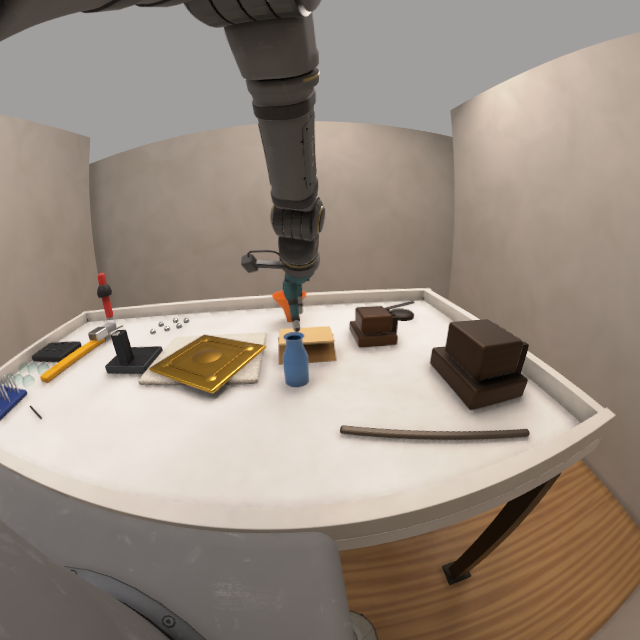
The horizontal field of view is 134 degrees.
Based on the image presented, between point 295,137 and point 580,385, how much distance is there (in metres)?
1.70

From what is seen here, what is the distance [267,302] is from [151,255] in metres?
1.94

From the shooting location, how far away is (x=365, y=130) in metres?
2.03

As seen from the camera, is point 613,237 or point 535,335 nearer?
point 613,237

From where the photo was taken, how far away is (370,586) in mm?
602

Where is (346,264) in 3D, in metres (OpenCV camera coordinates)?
(0.244, -0.510, 2.470)

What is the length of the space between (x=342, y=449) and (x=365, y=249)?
2.25 metres

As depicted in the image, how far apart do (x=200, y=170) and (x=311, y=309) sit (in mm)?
1935

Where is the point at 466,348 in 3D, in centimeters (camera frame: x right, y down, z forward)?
(28.5, 5.5, 47.8)

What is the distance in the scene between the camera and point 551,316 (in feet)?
3.96

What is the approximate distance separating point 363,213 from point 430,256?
31.62 inches

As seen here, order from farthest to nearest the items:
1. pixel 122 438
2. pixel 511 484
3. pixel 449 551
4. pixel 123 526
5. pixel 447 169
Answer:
pixel 447 169 → pixel 449 551 → pixel 122 438 → pixel 511 484 → pixel 123 526

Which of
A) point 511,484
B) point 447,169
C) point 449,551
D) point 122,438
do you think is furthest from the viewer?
point 447,169

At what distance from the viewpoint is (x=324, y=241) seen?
2.38m

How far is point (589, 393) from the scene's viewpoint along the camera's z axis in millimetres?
897

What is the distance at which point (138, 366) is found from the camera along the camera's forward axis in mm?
572

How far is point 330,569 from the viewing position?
7.8 centimetres

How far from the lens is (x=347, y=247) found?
7.921 ft

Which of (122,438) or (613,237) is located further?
(613,237)

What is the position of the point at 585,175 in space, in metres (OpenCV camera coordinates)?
(1.358, -0.739, 0.776)

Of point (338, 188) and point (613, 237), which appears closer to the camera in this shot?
point (613, 237)

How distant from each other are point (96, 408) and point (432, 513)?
65.1cm

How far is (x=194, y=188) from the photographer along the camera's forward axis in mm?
2074
